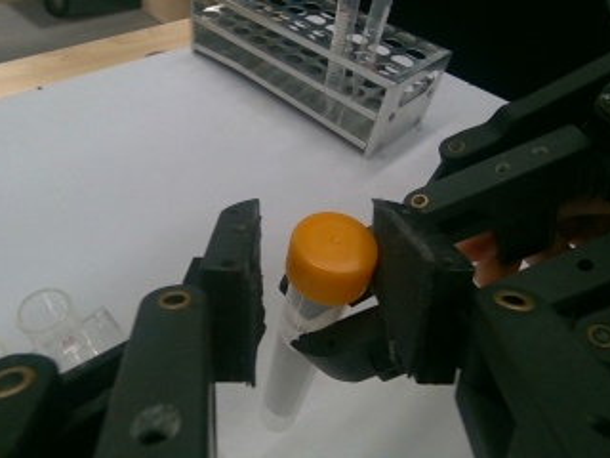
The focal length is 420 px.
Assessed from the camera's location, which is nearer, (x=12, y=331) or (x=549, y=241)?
(x=549, y=241)

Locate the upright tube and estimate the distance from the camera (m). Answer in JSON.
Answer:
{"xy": [296, 359], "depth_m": 0.121}

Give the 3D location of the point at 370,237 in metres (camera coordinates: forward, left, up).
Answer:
(0.103, -0.016, -0.002)

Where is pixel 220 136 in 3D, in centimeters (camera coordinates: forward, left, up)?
(35.7, 7.4, 8.1)

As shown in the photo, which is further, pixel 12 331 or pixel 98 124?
pixel 98 124

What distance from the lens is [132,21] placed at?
6.556 ft

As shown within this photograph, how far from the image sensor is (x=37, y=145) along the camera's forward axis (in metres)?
0.309

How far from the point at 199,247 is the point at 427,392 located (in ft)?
0.536

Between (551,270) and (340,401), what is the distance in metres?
0.151

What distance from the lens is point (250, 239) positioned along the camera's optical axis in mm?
87

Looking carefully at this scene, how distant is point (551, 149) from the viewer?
0.118 meters

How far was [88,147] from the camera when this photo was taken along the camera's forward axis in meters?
0.319

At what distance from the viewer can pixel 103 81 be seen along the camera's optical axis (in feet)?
1.264

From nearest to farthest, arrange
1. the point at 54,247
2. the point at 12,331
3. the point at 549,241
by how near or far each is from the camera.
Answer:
the point at 549,241 < the point at 12,331 < the point at 54,247

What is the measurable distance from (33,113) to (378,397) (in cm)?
34.8

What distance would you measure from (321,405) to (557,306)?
151 millimetres

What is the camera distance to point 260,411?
209mm

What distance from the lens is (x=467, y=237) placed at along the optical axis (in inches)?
5.02
